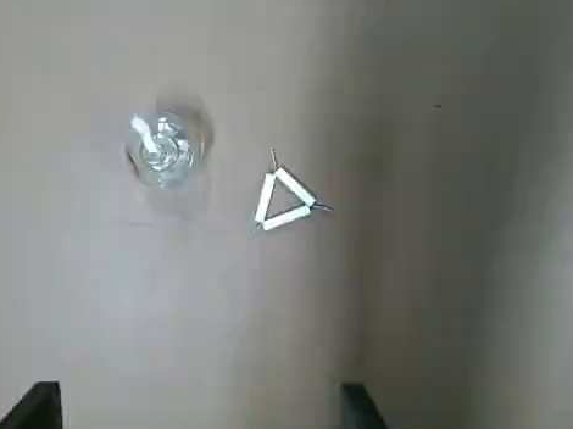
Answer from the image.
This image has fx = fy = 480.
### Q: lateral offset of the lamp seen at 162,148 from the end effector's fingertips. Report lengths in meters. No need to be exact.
left by 0.07 meters

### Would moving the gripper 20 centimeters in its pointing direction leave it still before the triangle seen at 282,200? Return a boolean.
true

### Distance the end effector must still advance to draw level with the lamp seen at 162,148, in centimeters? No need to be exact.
40 centimeters

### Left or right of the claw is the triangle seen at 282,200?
right

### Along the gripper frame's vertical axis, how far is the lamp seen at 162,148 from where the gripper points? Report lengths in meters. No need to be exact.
up by 0.10 meters

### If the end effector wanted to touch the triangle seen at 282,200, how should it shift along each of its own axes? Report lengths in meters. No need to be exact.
right by 0.06 meters, up by 0.04 meters and forward by 0.40 meters

